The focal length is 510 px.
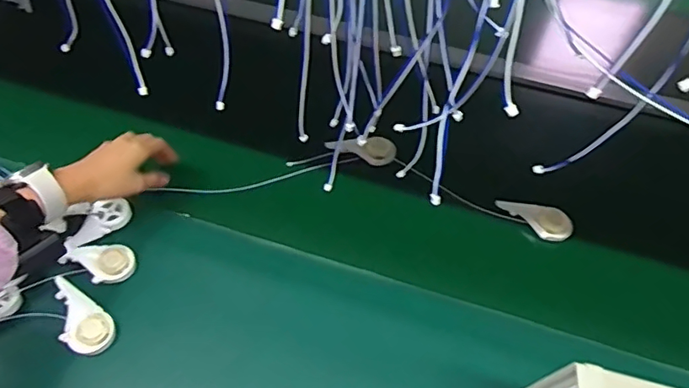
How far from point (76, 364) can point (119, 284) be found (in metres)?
0.092

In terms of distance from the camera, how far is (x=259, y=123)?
1.006 meters

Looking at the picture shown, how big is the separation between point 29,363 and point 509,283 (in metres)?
0.585

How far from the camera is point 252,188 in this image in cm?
68.5

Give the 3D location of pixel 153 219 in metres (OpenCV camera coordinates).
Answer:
(-0.242, 0.033, 0.648)

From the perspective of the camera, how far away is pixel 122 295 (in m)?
0.580

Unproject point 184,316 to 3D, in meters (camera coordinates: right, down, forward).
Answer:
(-0.183, 0.140, 0.585)

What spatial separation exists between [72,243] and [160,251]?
0.102 metres

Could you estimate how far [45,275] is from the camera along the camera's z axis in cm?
56.4

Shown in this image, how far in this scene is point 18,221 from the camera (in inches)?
17.99

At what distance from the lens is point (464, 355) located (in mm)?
549

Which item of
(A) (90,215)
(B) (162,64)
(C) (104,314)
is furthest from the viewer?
(B) (162,64)

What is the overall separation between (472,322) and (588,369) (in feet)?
0.596

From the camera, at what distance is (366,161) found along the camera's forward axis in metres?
0.704

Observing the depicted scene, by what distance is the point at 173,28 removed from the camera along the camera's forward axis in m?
0.900

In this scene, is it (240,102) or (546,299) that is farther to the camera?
(240,102)

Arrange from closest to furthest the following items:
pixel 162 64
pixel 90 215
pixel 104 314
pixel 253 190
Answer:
pixel 104 314, pixel 90 215, pixel 253 190, pixel 162 64

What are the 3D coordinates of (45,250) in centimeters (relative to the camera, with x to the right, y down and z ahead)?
(-30.5, 5.8, 52.3)

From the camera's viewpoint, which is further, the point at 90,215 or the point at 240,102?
the point at 240,102

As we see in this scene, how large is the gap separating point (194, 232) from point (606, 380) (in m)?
0.451

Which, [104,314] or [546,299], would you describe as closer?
[104,314]

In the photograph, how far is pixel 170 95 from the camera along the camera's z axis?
37.82 inches

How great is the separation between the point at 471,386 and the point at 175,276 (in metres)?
0.351
